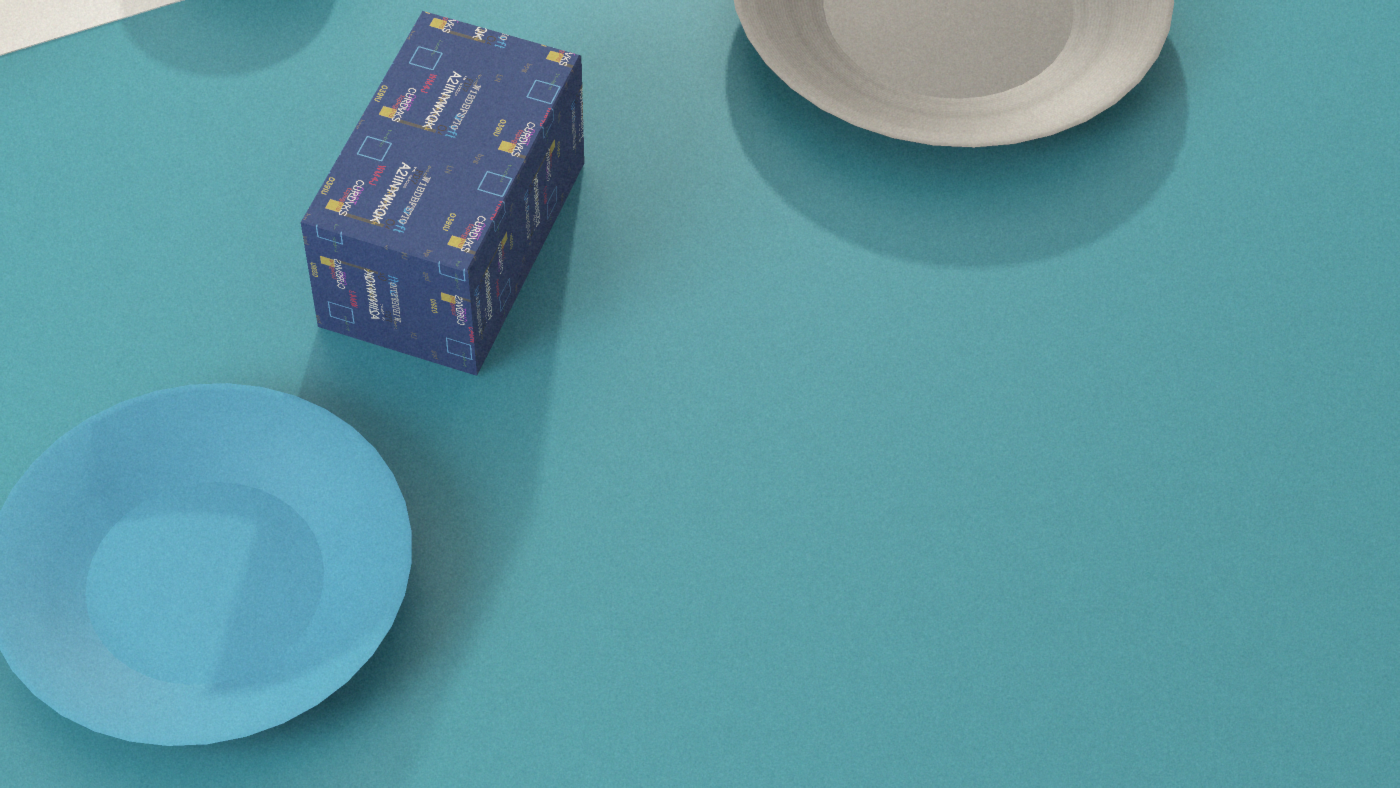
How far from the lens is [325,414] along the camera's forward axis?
110.1 centimetres

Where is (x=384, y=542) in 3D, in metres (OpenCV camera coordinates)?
(-0.127, 0.060, 1.072)

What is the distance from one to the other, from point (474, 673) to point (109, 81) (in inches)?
14.20

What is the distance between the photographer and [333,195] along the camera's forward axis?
1103 mm

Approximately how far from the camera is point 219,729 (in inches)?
40.09

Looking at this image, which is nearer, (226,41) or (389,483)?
(389,483)

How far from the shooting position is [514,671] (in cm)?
105.9

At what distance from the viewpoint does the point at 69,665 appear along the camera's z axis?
41.04 inches

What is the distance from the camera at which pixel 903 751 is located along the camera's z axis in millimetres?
1041

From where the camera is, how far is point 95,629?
1.06 m

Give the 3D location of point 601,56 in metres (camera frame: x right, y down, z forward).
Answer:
(-0.046, -0.158, 1.249)

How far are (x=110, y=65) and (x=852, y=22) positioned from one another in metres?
0.35

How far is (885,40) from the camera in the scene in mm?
1252

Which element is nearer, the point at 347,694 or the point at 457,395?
the point at 347,694

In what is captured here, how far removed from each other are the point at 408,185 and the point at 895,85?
25.4 cm

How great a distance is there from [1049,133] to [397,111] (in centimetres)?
29.3

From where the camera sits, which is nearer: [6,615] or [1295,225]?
[6,615]
